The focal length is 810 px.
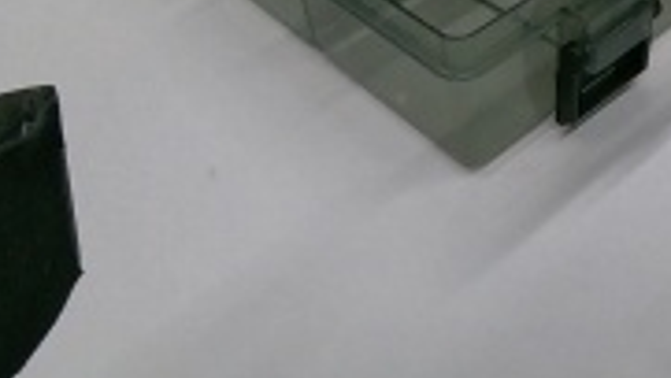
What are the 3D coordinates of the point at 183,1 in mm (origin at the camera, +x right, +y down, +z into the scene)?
(-47, -60, 255)

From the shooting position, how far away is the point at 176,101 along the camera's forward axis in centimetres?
22.5

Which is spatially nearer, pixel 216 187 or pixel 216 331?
pixel 216 331

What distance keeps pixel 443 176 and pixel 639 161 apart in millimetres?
45

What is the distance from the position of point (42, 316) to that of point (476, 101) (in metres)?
0.108

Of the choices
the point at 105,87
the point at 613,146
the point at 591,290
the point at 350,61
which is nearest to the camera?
the point at 591,290

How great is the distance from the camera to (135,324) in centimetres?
18.0

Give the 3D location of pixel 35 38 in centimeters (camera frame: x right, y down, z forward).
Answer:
(-9.3, -4.8, 25.8)

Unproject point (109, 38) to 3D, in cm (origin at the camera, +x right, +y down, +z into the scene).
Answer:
(-6.9, -4.6, 25.0)

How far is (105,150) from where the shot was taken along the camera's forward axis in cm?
21.8

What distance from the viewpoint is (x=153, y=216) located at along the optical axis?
7.82 inches

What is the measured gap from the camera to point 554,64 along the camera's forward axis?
0.574 ft

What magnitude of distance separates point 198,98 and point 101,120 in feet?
0.088

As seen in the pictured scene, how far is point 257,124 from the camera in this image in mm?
212

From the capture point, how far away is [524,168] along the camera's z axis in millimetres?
184

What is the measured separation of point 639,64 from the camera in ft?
0.604

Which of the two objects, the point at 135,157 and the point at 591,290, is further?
the point at 135,157

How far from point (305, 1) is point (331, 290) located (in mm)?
79

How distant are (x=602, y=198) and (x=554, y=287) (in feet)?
0.084

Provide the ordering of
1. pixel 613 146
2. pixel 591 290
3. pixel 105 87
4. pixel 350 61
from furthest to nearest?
pixel 105 87, pixel 350 61, pixel 613 146, pixel 591 290

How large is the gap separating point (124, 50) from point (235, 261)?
0.304 ft

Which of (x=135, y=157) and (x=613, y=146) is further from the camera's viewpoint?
(x=135, y=157)

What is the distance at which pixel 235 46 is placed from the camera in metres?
0.236
